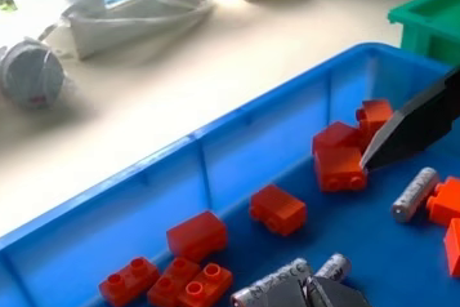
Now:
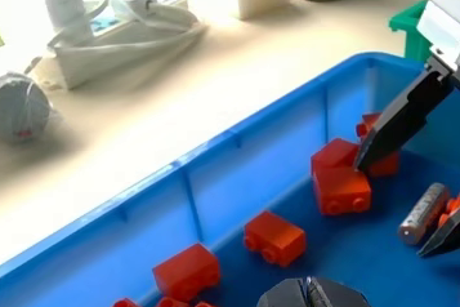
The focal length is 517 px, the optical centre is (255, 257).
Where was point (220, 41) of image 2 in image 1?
[227, 21]
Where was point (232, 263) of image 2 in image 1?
[238, 231]
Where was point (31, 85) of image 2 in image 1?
[48, 54]
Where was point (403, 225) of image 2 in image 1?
[396, 204]
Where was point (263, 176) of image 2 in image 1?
[269, 152]
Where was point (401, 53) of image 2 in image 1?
[397, 44]
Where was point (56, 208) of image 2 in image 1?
[70, 172]
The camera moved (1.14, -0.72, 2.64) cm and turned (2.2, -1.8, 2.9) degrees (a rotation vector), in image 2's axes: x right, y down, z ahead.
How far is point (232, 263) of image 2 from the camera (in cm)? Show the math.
In image 1: (238, 231)
Lens distortion: small
Corrected for the turn = (238, 231) rotated by (-2.2, 1.8, -2.9) degrees = (253, 251)
Shift in x = 253 - 232 = 21 px
Pixels from centre = 253 - 255 = -2 px
Depth = (focal length * move right - pixels from centre * move ahead) / shift = (517 * 1.14 - (-2) * 2.64) / 21 = (589.38 - (-5.28)) / 21 = 594.66 / 21 = 28.3 cm
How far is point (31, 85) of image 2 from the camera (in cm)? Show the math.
In image 1: (48, 54)
Lens distortion: small
Corrected for the turn = (48, 54) rotated by (-2.2, 1.8, -2.9) degrees = (60, 89)
Shift in x = 60 - 31 = 29 px
Pixels from centre = 60 - 255 = -195 px
Depth = (focal length * move right - pixels from centre * move ahead) / shift = (517 * 1.14 - (-195) * 2.64) / 29 = (589.38 - (-514.8)) / 29 = 1104.18 / 29 = 38.1 cm
